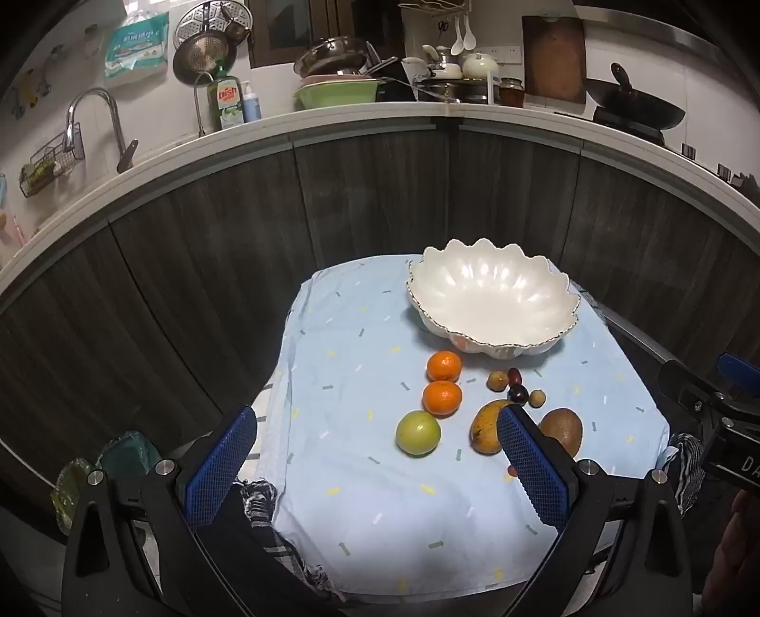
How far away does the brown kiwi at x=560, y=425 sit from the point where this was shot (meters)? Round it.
0.25 meters.
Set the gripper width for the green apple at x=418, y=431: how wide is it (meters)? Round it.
0.05 meters.
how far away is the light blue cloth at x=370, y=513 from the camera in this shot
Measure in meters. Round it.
0.25 meters.
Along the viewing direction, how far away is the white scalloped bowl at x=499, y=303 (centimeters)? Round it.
48 centimeters.
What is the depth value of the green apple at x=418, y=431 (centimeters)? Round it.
28 centimeters.
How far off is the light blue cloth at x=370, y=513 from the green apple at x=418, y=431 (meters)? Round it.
0.10 meters.
